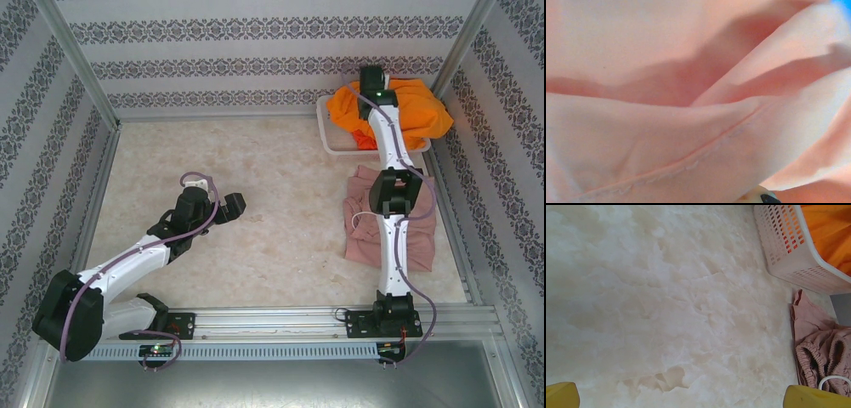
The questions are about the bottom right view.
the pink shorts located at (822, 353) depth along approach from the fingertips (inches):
10.5
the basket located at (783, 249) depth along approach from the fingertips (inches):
14.0
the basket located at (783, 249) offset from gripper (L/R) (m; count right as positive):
+0.201
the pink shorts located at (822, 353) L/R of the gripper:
right
